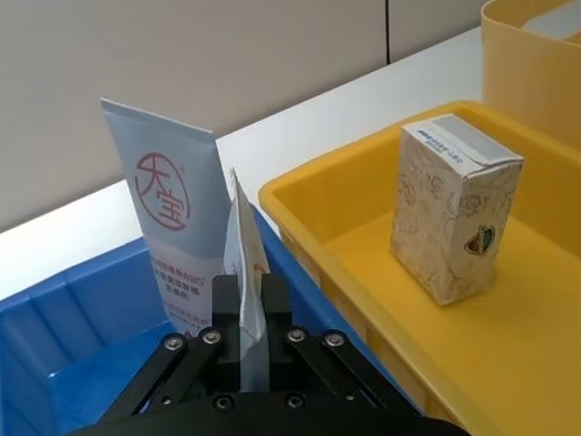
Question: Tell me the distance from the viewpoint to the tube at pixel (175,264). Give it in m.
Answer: 0.237m

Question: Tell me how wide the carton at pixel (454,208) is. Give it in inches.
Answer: 2.5in

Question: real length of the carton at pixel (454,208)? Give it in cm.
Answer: 10.6cm

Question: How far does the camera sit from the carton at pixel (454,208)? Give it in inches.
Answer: 10.4in

